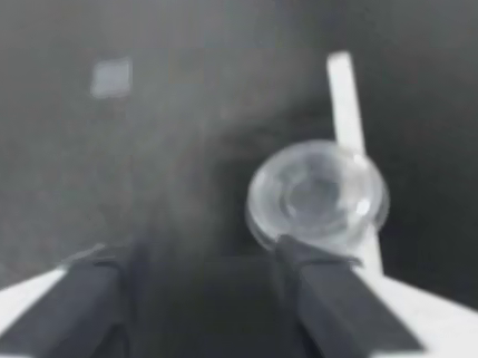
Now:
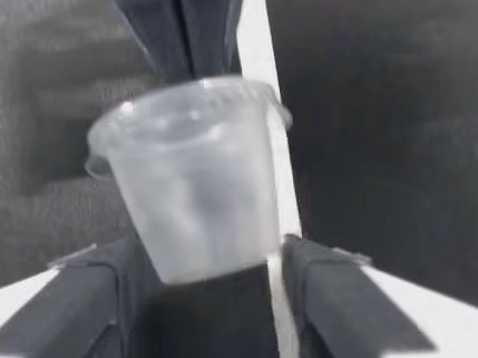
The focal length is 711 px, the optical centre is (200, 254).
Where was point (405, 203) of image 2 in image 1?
[441, 230]
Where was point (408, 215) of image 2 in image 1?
[443, 237]
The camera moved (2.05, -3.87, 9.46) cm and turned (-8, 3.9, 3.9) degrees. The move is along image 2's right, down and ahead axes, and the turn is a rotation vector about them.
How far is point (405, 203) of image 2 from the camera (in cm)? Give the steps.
Match in image 1: (441, 230)
Lens distortion: small
Without the rotation = (441, 230) rotated by (8, -3.9, -3.9) degrees = (386, 116)
Parallax in y = 116 - 203 = -87 px
Pixels from centre = 116 - 254 = -138 px
Depth = (focal length * move down - pixels from centre * move ahead) / parallax = (711 * (-3.87) - (-138) * 9.46) / (-87) = (-2751.57 - (-1305.48)) / (-87) = -1446.09 / (-87) = 16.6 cm
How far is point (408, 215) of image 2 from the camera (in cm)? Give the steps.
Match in image 1: (443, 237)
Lens distortion: small
Without the rotation = (443, 237) rotated by (8, -3.9, -3.9) degrees = (388, 123)
Parallax in y = 123 - 215 = -92 px
Pixels from centre = 123 - 254 = -131 px
Depth = (focal length * move down - pixels from centre * move ahead) / parallax = (711 * (-3.87) - (-131) * 9.46) / (-92) = (-2751.57 - (-1239.26)) / (-92) = -1512.31 / (-92) = 16.4 cm
